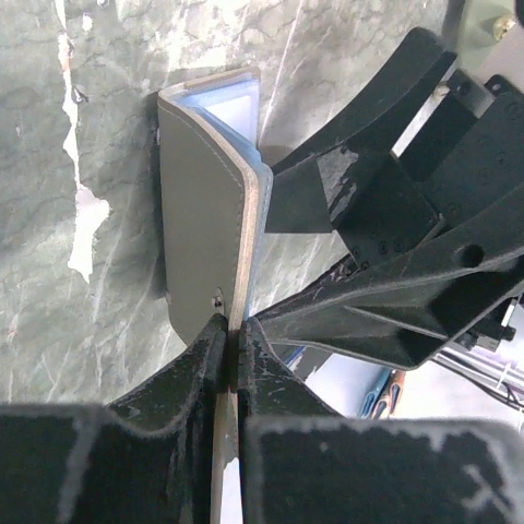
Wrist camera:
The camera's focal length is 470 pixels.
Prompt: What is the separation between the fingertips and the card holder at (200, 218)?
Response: 3.7 cm

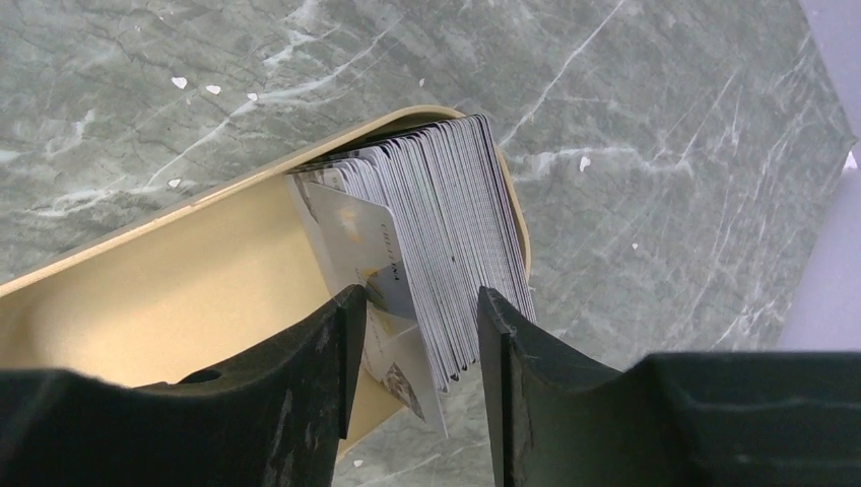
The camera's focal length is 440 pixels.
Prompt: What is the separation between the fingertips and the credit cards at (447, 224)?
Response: 2.6 cm

